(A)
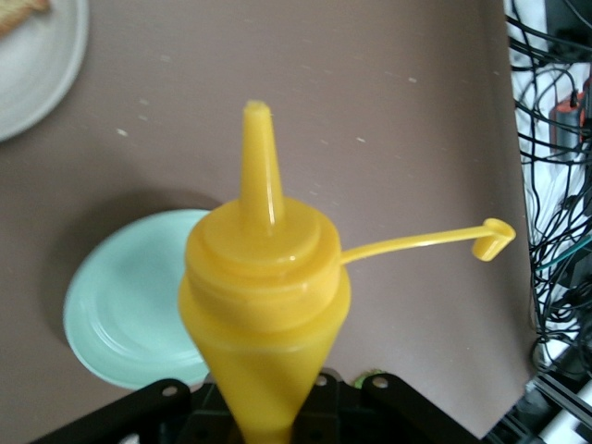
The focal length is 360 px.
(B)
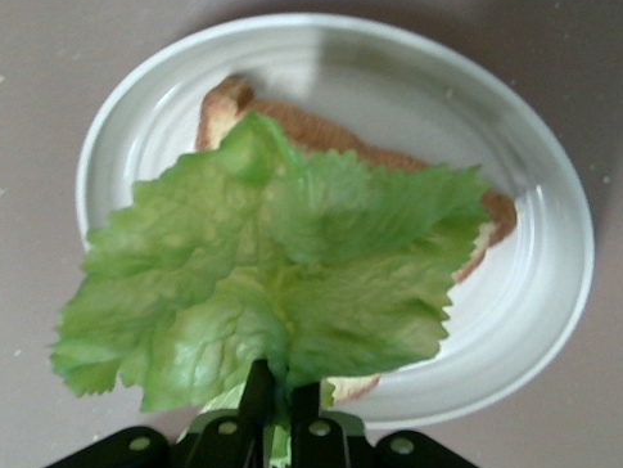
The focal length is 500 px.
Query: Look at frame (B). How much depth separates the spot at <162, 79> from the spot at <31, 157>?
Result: 6.6 centimetres
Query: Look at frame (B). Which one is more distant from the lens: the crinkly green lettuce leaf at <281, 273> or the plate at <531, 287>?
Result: The plate
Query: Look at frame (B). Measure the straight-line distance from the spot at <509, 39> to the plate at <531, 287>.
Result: 9.6 centimetres
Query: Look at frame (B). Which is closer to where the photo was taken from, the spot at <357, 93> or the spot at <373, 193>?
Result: The spot at <373, 193>
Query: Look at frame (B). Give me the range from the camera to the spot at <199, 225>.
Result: 15.1 centimetres
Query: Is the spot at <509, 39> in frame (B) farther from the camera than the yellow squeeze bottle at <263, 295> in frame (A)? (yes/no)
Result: Yes
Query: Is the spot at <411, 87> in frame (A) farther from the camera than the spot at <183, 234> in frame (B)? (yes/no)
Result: Yes
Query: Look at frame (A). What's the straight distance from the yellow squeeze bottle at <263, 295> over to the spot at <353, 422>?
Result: 4.8 centimetres
